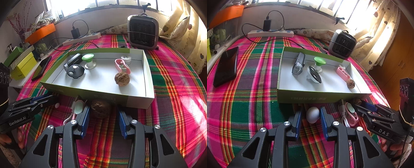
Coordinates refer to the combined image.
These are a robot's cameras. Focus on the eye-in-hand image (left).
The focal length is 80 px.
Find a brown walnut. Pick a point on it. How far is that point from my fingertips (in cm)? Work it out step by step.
Where the fingertips would meet: at (103, 108), depth ≈ 12.9 cm
Brown walnut: at (101, 110), depth ≈ 10.5 cm
Ahead = object depth − fingertip depth = 10.5 − 12.9 = -2.4 cm
Right of the fingertips ≈ -0.4 cm
Down from the fingertips ≈ -0.5 cm
Total distance = √(ahead² + right² + down²) = √((-2.4)² + (-0.4)² + (-0.5)²) = 2.5 cm
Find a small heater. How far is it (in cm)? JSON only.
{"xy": [143, 32], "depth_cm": 20.2}
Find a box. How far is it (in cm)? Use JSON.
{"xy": [149, 77], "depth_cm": 12.4}
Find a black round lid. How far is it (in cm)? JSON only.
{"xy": [75, 71], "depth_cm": 18.3}
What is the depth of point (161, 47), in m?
0.26
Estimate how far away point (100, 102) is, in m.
0.11
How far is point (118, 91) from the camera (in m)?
0.15
